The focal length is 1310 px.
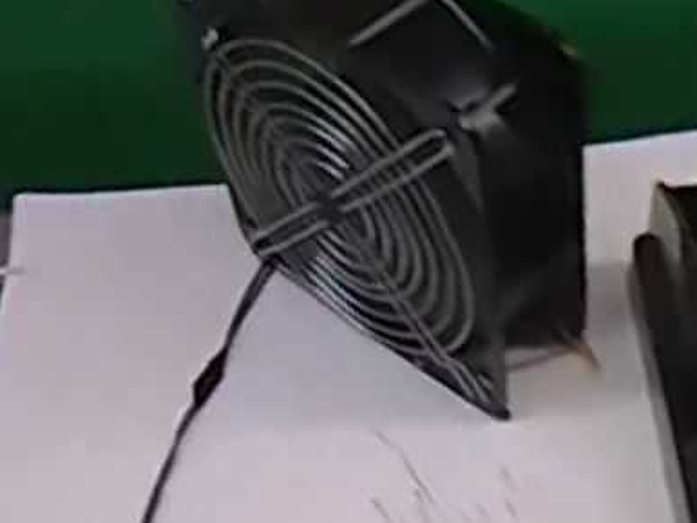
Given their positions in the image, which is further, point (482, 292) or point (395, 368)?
point (395, 368)

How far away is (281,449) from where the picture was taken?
48.8cm

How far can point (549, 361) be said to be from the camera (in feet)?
1.657

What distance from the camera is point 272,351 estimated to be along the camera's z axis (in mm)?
520

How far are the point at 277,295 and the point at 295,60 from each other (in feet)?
0.379

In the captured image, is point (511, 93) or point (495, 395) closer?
point (511, 93)

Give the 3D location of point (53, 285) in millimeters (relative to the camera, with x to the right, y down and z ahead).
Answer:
(-126, 10, 572)

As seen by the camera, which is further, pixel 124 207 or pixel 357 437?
pixel 124 207

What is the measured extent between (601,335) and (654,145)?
11.3 centimetres

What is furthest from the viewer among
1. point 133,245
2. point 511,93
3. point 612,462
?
point 133,245

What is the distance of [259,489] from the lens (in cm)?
47.8

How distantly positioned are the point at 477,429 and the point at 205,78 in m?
0.164

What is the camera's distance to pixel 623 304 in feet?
1.631

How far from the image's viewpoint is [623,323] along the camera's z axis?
0.495 meters

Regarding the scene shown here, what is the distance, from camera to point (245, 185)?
0.528 metres

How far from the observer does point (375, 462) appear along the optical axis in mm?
479

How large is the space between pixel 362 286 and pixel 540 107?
0.358 feet

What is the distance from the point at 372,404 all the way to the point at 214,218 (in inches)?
4.89

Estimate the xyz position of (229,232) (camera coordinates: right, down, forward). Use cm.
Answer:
(-5.1, -1.2, 56.1)

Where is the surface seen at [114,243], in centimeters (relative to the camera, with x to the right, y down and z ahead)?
(-10.1, -0.8, 57.4)

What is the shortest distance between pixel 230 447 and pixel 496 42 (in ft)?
0.595

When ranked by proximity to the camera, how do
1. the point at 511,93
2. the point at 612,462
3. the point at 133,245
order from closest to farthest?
the point at 511,93 < the point at 612,462 < the point at 133,245

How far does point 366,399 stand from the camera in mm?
495
